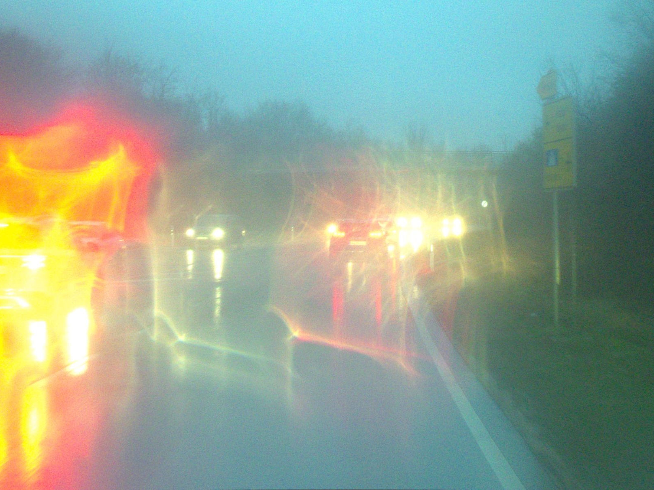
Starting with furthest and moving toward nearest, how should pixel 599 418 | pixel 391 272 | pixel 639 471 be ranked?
pixel 391 272 → pixel 599 418 → pixel 639 471

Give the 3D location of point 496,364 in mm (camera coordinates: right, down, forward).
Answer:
(1939, 1360, 16016)

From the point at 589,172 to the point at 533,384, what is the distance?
540cm

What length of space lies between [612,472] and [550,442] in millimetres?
1268

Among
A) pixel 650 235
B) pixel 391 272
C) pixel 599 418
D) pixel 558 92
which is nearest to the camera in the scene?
pixel 599 418

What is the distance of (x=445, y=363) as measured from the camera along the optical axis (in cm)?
1511

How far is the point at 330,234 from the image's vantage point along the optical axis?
41.7 m

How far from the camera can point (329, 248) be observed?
137ft

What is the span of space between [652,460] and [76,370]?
34.0 ft

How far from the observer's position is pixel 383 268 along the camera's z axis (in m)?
41.6

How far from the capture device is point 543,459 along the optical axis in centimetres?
951

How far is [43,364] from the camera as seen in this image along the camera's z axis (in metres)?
17.6

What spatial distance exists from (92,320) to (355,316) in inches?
963

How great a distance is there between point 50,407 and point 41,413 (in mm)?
137

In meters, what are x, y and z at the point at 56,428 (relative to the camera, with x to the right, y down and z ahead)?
(-3.43, 2.32, 17.76)

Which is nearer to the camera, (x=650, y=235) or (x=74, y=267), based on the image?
(x=74, y=267)

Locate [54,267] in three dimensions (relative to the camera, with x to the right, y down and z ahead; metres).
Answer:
(-3.44, 0.28, 17.69)

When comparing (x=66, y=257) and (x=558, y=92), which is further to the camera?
(x=558, y=92)

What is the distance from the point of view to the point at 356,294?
4150 cm

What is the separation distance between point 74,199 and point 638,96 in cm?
1692

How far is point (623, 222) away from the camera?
107 ft

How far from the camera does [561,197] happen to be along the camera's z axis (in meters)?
19.4

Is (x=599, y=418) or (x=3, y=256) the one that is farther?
(x=3, y=256)
